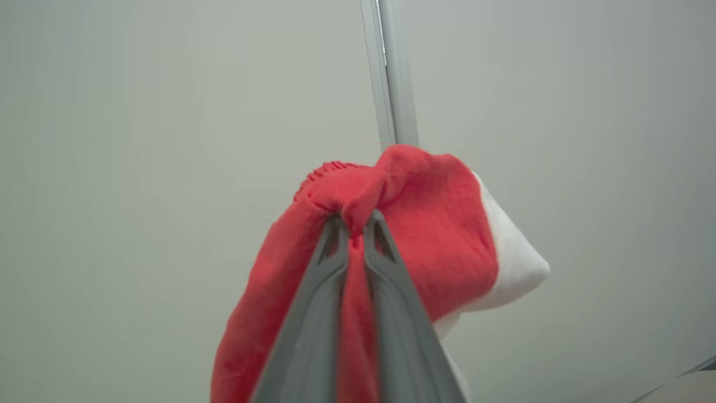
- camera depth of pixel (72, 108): 400 mm
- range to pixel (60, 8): 395 mm
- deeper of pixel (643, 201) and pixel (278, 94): Pixel (643, 201)
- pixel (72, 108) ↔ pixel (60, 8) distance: 144 mm
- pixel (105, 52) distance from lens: 411 mm
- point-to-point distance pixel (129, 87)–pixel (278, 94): 207 mm
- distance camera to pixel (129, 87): 420 mm
